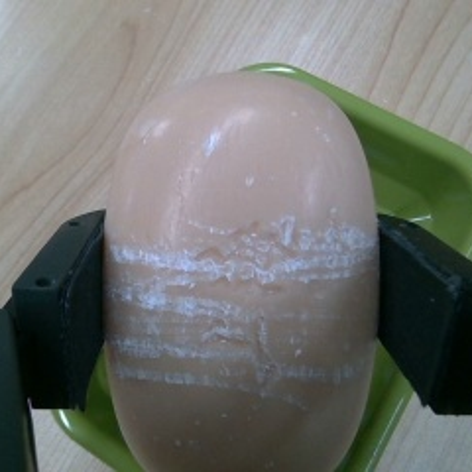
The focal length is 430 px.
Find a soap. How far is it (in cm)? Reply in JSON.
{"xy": [236, 266], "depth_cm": 7.2}
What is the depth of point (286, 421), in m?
0.074
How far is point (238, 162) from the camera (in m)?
0.073
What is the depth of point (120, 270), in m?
0.078
